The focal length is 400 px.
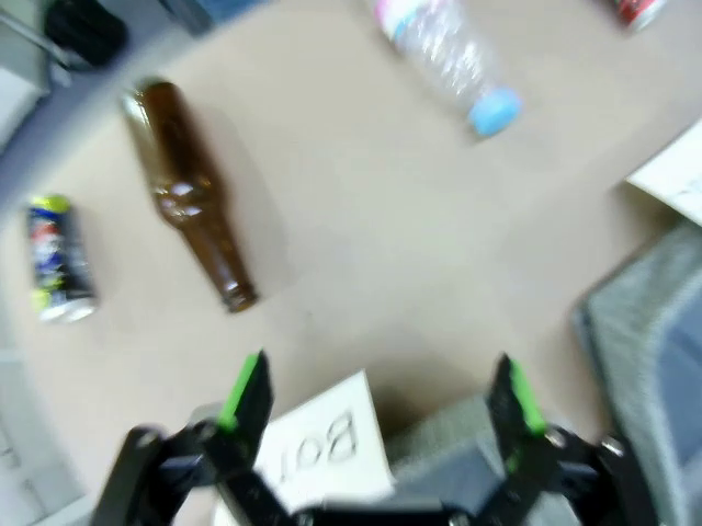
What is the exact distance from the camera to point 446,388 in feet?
0.872

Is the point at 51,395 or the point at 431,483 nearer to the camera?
the point at 431,483

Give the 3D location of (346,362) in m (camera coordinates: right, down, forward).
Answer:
(-0.004, 0.067, 0.279)

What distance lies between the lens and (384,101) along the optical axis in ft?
0.924

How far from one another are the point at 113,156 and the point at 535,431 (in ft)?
1.286

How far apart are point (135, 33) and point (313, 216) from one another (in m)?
1.740

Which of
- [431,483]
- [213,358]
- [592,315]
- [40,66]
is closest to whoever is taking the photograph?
[592,315]

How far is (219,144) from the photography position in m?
0.303

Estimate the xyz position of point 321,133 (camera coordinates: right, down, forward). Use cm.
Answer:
(-2.2, -10.3, 28.9)

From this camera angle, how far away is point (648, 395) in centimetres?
15.4

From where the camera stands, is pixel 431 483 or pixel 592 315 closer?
pixel 592 315

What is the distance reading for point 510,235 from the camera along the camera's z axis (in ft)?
0.863

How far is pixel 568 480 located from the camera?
8.2cm

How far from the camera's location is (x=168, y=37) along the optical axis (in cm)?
132.0

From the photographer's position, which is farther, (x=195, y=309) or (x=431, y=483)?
(x=195, y=309)

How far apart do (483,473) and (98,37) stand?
1826 millimetres

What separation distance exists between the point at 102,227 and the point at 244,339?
0.180 meters

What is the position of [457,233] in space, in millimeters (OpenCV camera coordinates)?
(74, -24, 269)

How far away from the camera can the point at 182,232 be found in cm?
26.1

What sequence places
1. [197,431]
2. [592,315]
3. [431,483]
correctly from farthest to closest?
[431,483], [592,315], [197,431]

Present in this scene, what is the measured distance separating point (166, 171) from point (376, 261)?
0.529 ft

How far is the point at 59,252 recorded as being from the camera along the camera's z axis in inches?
11.13

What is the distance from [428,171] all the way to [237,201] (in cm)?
14.6
